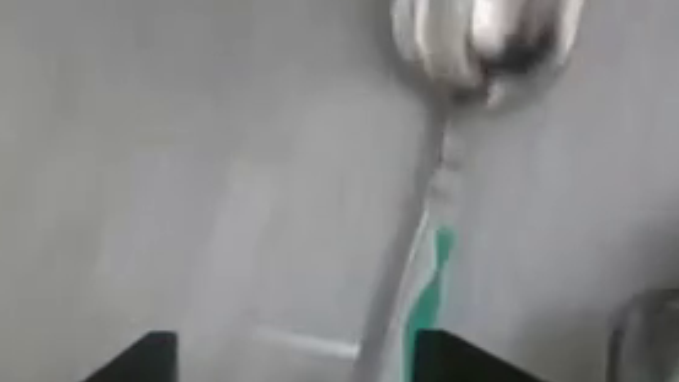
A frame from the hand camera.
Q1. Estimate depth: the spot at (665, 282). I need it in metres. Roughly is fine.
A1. Somewhere near 0.16 m.

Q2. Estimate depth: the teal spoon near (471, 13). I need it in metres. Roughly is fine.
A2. Somewhere near 0.16 m.

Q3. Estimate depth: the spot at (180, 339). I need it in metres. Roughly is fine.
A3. Somewhere near 0.14 m.

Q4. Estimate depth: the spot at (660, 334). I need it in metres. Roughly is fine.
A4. Somewhere near 0.14 m.

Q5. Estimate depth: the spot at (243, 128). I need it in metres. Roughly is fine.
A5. Somewhere near 0.16 m.

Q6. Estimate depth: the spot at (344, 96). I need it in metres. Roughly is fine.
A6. Somewhere near 0.16 m.

